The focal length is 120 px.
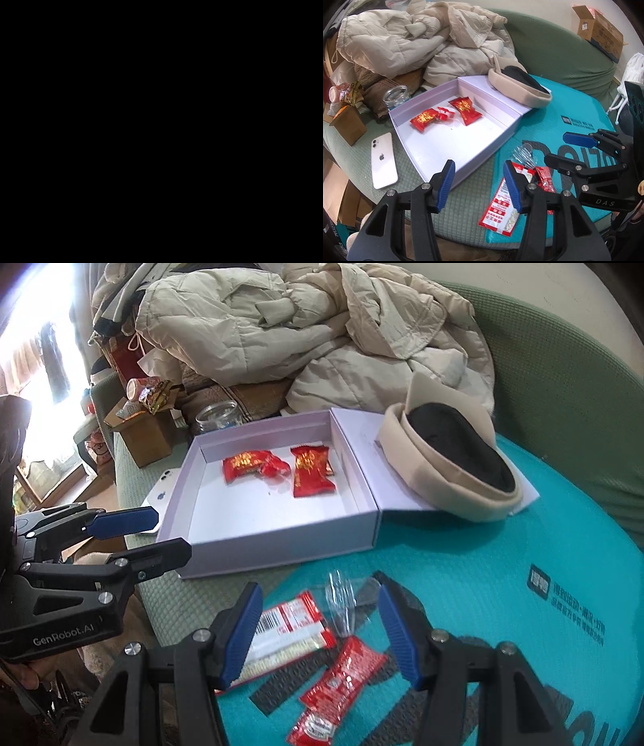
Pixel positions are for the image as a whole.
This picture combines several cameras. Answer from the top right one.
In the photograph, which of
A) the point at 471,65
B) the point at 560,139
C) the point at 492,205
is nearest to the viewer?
the point at 492,205

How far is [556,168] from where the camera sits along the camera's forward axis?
12.0 centimetres

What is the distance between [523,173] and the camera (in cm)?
21.8

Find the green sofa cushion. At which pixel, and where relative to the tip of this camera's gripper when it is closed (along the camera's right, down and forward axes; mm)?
(463, 203), offset (-28, 95, 56)

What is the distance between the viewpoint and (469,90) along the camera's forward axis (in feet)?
1.108

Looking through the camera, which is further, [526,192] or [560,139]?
[560,139]

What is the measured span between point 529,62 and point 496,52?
22.5 centimetres

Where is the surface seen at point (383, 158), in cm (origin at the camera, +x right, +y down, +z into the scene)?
(-22.1, 6.9, 21.3)

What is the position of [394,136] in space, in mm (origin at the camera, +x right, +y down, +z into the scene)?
(-218, 20, 264)

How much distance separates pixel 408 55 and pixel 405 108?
15.9 cm

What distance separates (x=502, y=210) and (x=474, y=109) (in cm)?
25.8

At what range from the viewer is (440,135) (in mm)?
274

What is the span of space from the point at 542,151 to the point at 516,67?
0.835ft

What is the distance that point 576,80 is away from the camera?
1.686 feet

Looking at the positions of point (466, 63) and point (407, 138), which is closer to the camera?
point (407, 138)

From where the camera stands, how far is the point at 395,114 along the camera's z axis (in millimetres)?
257

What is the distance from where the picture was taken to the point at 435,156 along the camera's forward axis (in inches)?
9.41

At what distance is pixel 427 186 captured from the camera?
0.073 metres
